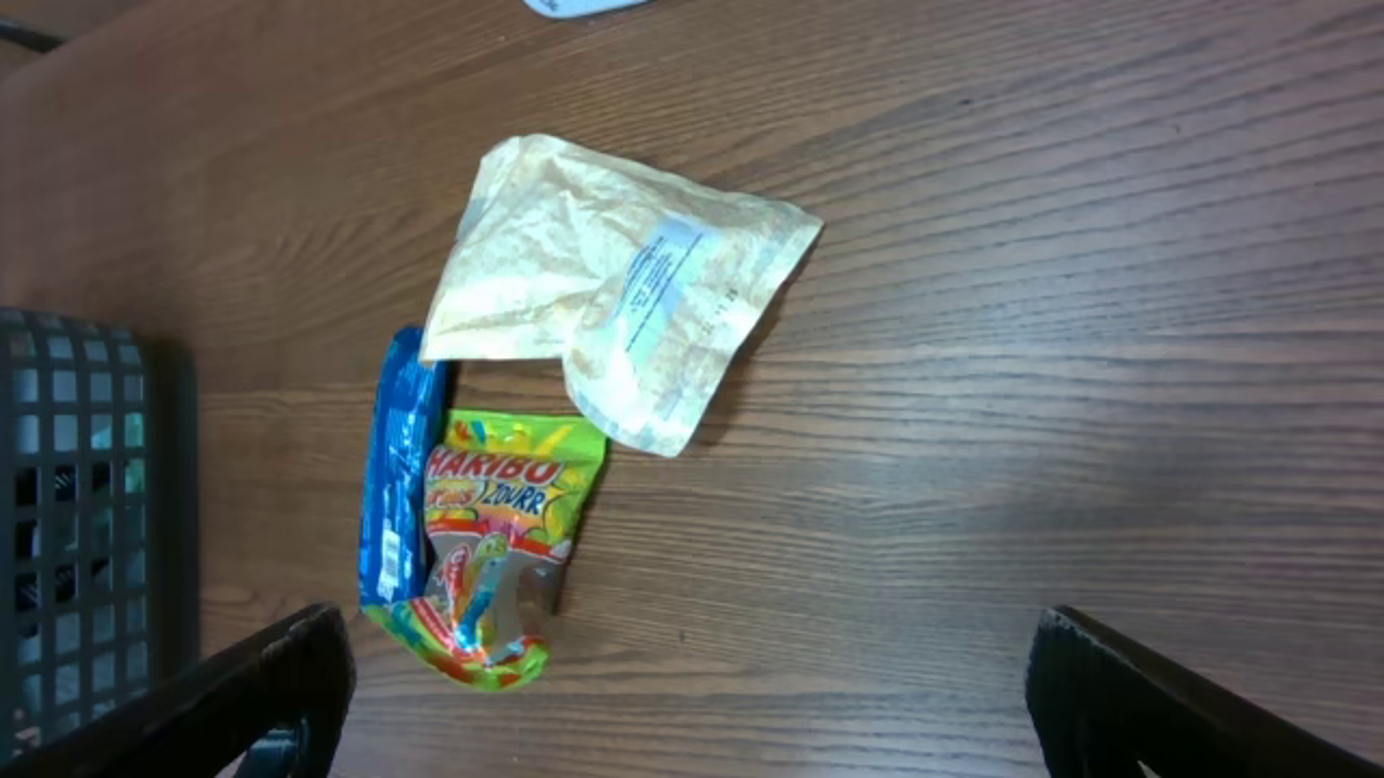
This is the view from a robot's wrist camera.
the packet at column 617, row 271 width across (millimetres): 138
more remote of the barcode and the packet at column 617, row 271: barcode
